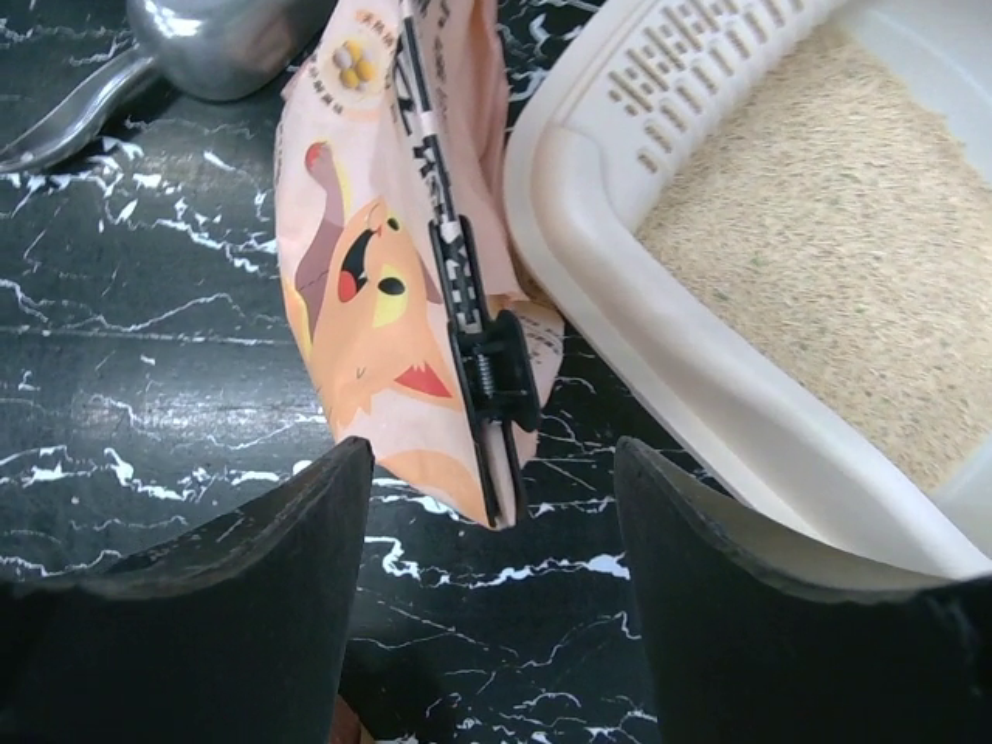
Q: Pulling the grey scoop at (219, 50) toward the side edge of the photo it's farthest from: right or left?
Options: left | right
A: right
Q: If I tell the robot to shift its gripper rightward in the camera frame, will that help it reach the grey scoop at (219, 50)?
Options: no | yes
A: no
